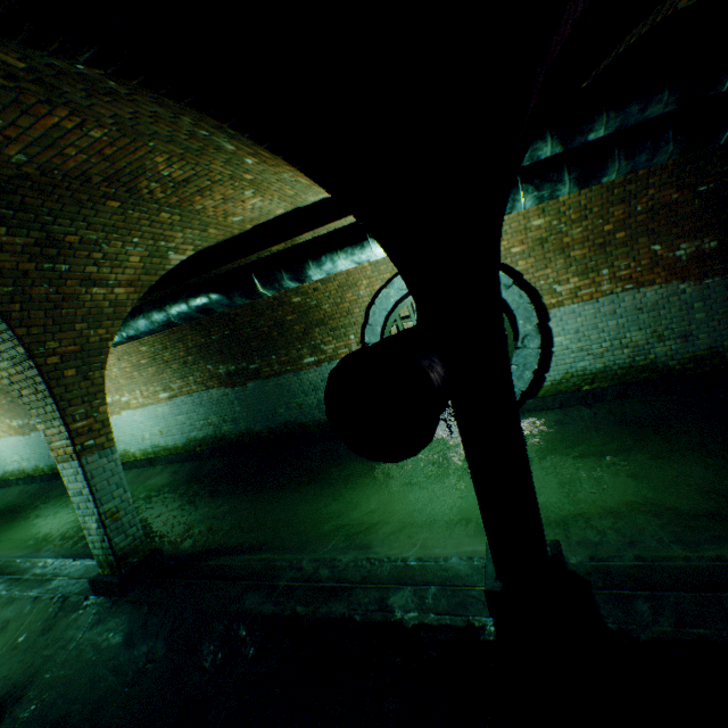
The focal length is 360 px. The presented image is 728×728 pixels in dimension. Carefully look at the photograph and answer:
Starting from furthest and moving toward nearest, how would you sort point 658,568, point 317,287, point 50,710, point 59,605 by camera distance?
1. point 317,287
2. point 59,605
3. point 50,710
4. point 658,568

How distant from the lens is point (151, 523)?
313 inches

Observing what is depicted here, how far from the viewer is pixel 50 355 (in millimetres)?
4195

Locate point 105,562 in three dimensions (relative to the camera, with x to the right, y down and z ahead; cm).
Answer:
(-335, 257, 471)

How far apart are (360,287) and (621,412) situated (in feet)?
17.7

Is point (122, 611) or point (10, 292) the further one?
point (122, 611)

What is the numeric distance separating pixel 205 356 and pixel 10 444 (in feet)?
34.9

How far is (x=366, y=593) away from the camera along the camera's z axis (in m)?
3.51

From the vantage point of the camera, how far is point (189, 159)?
11.0 feet

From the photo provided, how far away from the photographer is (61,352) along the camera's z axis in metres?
4.30

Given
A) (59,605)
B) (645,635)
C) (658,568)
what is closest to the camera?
(645,635)

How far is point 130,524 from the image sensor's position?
15.9ft

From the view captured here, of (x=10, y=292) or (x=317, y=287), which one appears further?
(x=317, y=287)

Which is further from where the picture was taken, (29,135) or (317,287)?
(317,287)

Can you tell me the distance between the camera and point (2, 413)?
1346 centimetres

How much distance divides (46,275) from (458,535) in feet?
18.1

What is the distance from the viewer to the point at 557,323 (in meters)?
6.88

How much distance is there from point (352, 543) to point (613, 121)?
5667 mm

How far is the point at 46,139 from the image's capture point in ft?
8.64

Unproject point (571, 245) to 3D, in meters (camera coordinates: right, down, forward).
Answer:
(3.67, -2.10, 6.43)

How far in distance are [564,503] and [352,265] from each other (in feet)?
14.6

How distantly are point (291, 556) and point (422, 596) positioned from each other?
1.89 meters

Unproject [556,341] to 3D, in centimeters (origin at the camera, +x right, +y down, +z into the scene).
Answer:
(368, -42, 695)
